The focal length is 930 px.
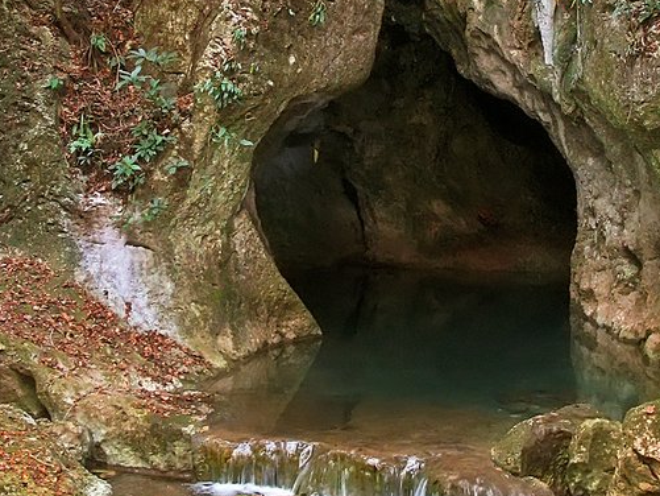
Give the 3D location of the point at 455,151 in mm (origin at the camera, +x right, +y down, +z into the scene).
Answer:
(2862, -2217, 21406)

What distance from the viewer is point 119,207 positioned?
11.9 metres

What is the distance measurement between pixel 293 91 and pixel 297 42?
2.25 feet

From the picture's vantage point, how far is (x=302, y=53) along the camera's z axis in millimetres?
12934

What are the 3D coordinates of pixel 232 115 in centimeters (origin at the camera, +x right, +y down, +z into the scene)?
(-130, -176, 1236)

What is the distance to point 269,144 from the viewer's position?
14875 mm

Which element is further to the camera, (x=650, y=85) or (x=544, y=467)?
(x=650, y=85)

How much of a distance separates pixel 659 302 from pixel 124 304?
24.2ft

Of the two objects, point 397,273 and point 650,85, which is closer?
point 650,85

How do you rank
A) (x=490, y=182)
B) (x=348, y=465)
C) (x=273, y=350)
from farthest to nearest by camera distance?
(x=490, y=182), (x=273, y=350), (x=348, y=465)

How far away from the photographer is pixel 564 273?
2116 centimetres

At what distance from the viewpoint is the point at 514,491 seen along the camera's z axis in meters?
7.77

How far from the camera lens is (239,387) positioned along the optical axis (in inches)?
442

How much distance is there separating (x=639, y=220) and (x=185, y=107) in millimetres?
6906

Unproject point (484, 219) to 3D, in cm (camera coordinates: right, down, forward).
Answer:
(358, -66, 2176)

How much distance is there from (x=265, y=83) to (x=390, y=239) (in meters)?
10.7

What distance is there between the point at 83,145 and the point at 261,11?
2950 mm

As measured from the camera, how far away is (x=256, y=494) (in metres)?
8.29

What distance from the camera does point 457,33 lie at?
16306 mm

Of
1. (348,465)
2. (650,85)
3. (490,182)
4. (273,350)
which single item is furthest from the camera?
(490,182)

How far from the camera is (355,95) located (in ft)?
68.8

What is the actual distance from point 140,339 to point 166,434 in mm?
2469

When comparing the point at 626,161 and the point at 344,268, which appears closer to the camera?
the point at 626,161
